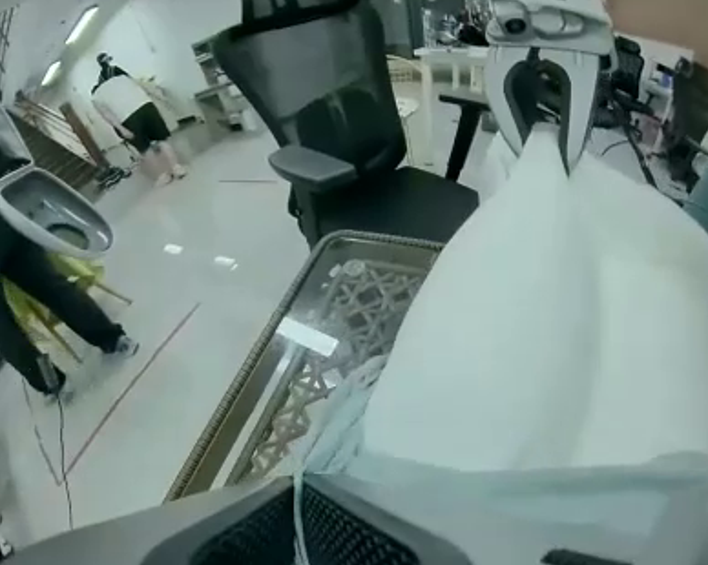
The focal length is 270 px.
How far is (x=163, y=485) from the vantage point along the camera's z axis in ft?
2.28

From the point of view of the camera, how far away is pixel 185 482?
203 mm

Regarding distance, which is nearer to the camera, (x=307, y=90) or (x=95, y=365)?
(x=307, y=90)

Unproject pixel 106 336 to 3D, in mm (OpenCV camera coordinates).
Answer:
(-1221, 216, 1014)

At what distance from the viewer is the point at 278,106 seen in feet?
2.31

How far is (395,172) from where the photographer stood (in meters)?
1.01

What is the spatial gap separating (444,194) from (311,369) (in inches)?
30.33

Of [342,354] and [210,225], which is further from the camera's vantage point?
[210,225]

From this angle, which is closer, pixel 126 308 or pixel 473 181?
pixel 126 308

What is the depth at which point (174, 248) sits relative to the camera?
171.8 centimetres

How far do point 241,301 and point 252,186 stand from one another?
1.26 metres

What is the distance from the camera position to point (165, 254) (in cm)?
169.6

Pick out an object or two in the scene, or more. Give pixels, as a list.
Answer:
- pillow (581, 312)

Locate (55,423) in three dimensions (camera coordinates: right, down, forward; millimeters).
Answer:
(-1637, 709, 832)

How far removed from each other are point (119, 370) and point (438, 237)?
5.150 feet

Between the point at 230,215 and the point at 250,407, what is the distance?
189.9 cm

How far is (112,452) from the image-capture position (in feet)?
2.50

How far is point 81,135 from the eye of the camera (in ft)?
9.42
